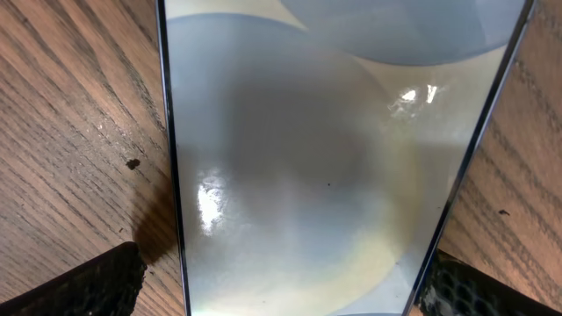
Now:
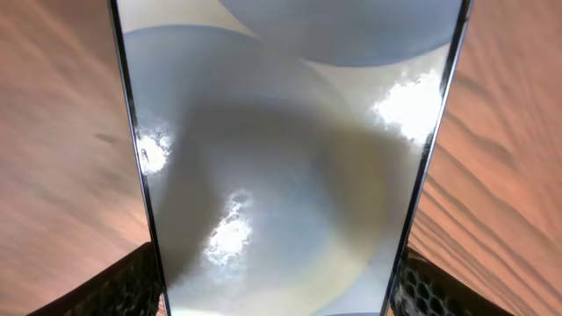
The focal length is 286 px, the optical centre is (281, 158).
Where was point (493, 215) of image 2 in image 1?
out of view
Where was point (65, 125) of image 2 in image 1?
[74, 138]
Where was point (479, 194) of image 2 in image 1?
out of view
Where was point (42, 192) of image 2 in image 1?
[30, 229]
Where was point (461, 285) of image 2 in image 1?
on the gripper
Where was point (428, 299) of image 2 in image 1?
on the gripper
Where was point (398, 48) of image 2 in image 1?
moved
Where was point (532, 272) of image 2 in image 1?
out of view
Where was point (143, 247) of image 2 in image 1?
on the gripper
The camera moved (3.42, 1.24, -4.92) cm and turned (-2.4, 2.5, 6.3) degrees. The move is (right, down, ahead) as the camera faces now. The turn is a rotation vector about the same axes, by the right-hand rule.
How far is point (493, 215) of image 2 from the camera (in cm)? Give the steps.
Same point in image 1: out of view, so can't triangulate
Depth ≈ 16.7 cm
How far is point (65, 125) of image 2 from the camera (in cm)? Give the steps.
Same point in image 1: (74, 138)
Lens distortion: small
Corrected for the turn = (74, 138) rotated by (2.4, -2.5, -6.3) degrees = (52, 149)
Parallax in y = 149 − 125 = 24 px
Pixels from centre = 149 − 158 = -9 px
Depth = (focal length × move down − pixels from centre × move ahead) / parallax = (286 × 1.24 − (-9) × (-4.92)) / 24 = (354.64 − 44.28) / 24 = 310.36 / 24 = 12.9 cm
